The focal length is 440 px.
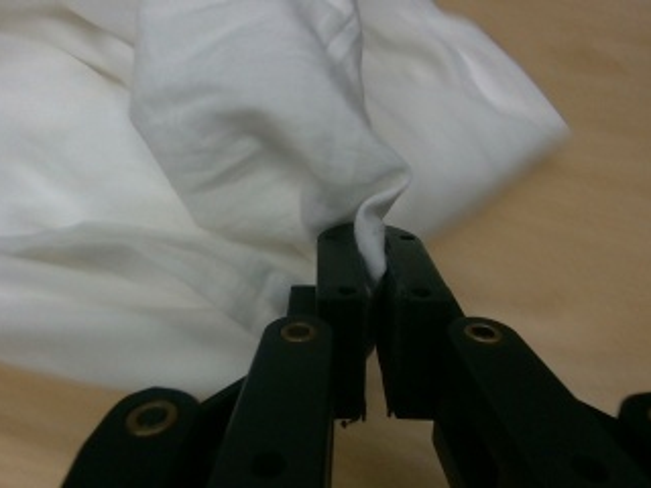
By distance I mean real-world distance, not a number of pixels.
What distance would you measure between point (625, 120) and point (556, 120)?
43mm

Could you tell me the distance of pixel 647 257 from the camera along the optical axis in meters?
0.180

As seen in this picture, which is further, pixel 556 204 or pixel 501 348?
pixel 556 204

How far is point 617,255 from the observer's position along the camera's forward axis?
7.06 inches

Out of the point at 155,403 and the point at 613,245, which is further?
the point at 613,245

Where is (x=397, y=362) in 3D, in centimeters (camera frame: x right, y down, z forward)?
(1.3, 2.1, 8.0)

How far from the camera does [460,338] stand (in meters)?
0.071

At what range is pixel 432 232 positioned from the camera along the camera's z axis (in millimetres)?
180

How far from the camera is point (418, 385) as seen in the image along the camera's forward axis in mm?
80

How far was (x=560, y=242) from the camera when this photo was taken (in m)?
0.181

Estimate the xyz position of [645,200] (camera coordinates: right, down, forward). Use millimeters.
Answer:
(142, -19, 196)

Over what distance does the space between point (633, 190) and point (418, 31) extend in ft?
0.422

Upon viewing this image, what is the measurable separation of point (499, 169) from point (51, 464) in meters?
0.196

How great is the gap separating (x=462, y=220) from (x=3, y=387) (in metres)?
0.174

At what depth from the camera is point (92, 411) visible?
0.130 meters

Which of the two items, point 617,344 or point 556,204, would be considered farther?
point 556,204

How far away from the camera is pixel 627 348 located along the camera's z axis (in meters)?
0.158
